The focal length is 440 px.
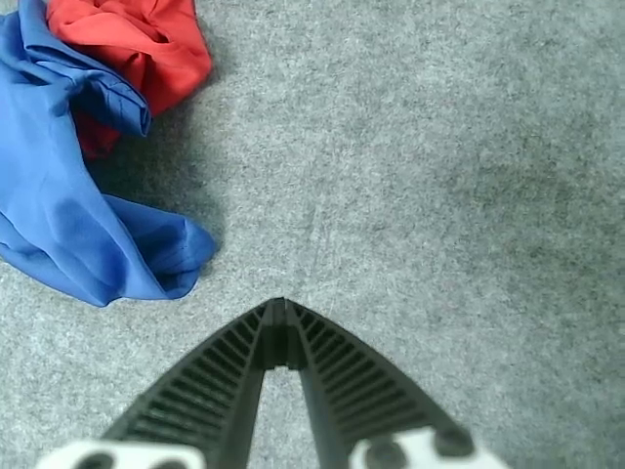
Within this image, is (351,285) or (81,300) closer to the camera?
(351,285)

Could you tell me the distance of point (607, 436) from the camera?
0.820 ft

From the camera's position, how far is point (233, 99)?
0.29 meters

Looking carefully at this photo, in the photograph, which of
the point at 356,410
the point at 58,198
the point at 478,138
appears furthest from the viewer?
the point at 478,138

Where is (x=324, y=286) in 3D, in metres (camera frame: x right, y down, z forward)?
(0.009, 0.032, 0.278)

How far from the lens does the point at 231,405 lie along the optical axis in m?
0.09

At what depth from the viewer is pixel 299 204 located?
0.28 metres

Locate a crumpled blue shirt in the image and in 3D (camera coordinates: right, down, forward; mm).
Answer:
[68, 205], at (-122, -15, 223)

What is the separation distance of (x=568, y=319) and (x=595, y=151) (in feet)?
0.32

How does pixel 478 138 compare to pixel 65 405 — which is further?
pixel 65 405

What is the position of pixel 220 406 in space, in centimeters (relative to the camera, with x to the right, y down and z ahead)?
(-1.8, 3.5, 9.0)

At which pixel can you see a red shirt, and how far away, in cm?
(138, 44), 24.5 cm

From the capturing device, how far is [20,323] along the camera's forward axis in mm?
312

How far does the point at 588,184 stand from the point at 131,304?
29.6 cm

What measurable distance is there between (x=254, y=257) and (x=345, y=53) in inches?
5.59

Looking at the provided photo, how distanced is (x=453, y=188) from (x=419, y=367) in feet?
0.36

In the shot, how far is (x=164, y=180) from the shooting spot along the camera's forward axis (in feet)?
0.98

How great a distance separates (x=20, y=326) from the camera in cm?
31.2

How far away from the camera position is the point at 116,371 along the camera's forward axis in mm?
300
